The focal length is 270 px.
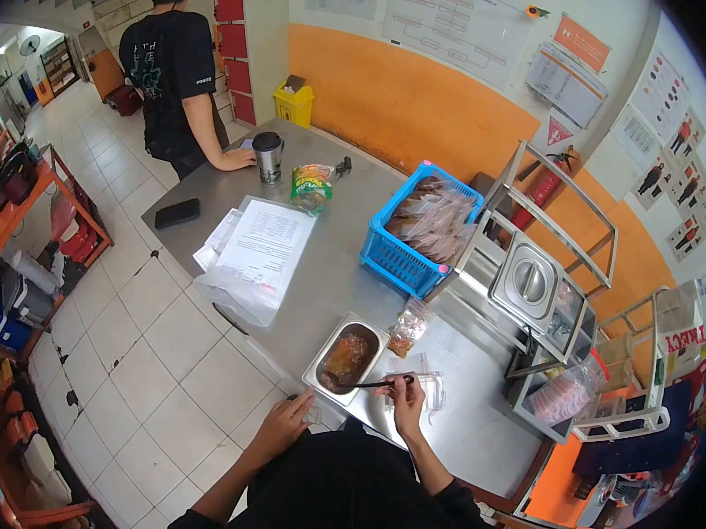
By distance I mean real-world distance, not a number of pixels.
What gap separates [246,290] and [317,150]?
595mm

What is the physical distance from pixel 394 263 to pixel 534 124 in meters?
1.246

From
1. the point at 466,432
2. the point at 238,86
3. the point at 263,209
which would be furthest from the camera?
the point at 238,86

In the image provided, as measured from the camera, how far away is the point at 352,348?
597 millimetres

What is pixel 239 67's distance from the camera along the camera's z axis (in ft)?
5.382

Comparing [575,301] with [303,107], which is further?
[303,107]

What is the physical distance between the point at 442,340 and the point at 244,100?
242.4cm

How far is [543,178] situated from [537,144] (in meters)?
0.220

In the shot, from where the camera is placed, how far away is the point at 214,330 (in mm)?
1315

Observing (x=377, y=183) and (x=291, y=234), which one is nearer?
(x=291, y=234)

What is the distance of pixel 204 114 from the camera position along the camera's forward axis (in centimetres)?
64.3

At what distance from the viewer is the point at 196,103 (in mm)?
602

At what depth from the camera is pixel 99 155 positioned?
1.757 m

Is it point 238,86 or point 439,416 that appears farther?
point 238,86

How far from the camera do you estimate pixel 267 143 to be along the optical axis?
699mm

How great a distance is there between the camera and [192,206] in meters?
0.746

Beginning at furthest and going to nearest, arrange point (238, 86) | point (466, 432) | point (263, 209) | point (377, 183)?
1. point (238, 86)
2. point (377, 183)
3. point (263, 209)
4. point (466, 432)

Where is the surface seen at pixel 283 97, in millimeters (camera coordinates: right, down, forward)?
(-542, -1377, 1870)

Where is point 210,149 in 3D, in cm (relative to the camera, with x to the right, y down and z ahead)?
(-45.1, -37.5, 73.0)

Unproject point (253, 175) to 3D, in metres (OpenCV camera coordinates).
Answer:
(-0.339, -0.311, 0.861)

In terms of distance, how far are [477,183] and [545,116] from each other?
0.608 m

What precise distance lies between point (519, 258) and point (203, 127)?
92.6 centimetres

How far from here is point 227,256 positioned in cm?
68.5
